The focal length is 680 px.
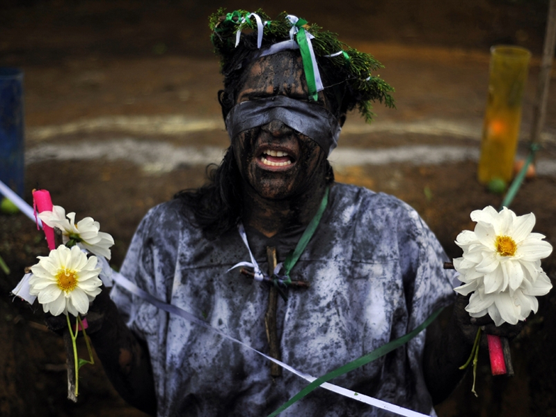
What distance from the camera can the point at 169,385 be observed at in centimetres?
306

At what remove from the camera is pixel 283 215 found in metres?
3.03

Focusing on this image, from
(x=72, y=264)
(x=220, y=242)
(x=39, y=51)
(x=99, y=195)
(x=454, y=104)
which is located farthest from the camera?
(x=39, y=51)

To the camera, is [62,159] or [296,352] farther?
[62,159]

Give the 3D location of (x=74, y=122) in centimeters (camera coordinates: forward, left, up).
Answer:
(705, 211, 89)

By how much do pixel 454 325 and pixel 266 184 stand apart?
0.94 metres

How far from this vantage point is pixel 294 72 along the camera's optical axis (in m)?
2.82

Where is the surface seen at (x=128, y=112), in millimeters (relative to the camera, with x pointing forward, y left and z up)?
(7380, 1626, 1044)

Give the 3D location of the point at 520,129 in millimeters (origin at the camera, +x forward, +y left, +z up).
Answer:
(6985, -2481, 806)

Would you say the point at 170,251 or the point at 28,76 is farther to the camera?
the point at 28,76

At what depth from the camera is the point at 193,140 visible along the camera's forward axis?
6510 mm

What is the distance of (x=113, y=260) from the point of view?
196 inches

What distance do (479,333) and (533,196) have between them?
307cm

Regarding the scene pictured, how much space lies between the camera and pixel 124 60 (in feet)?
30.2

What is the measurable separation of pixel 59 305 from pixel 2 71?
338 centimetres

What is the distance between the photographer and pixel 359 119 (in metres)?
7.29

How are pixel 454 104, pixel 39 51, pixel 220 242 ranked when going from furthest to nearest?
pixel 39 51 → pixel 454 104 → pixel 220 242

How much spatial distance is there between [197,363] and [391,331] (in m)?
0.87

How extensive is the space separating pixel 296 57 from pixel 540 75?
311 cm

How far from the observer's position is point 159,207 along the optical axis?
10.5 ft

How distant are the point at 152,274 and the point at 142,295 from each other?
0.11 m

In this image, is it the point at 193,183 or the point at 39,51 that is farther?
the point at 39,51

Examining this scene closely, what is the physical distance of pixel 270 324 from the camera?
290 cm
